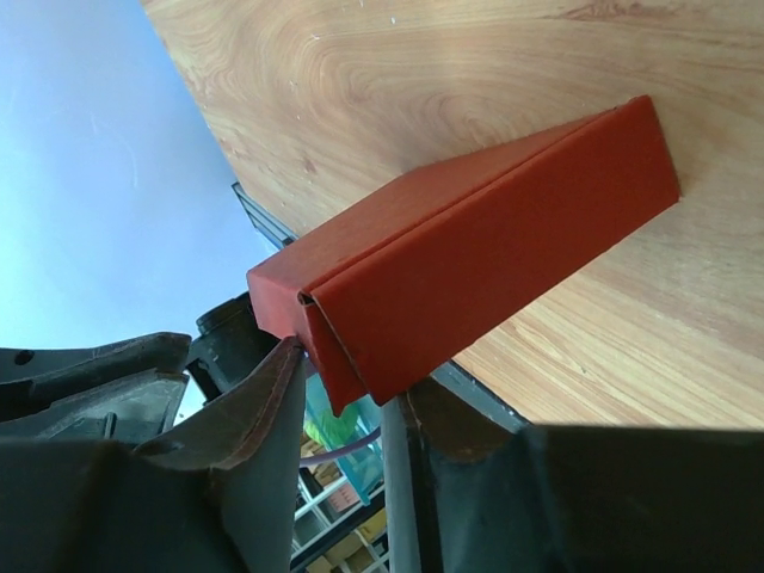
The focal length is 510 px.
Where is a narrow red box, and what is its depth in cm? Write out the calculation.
Location: (408, 275)
Opposite edges: (305, 344), (656, 117)
Span in pixels = √((656 − 305)² + (344 − 117)²) = 418 px
Physical span ≈ 8.7 cm
Depth = focal length × physical span / span in pixels = 510 × 8.7 / 418 = 10.6 cm
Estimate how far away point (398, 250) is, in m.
0.103
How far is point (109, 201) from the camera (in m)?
0.673
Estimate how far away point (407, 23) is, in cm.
16.0
